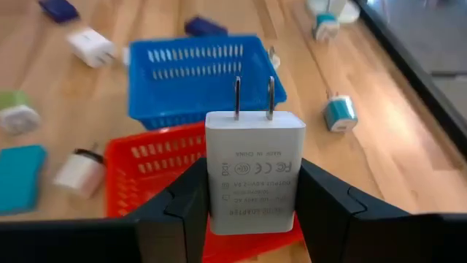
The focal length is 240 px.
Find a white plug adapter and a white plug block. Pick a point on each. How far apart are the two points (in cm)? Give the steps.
White plug adapter: at (253, 139), depth ≈ 8.5 cm
White plug block: at (93, 47), depth ≈ 30.4 cm
Offset across the image ≈ 21.7 cm
Depth offset = 30.4 − 8.5 = 21.9 cm
Distance = √(offset across the image² + depth offset²) = √(21.7² + 21.9²) = 30.8 cm
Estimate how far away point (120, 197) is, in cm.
18.1
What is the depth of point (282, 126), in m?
0.085
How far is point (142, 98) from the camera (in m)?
0.250
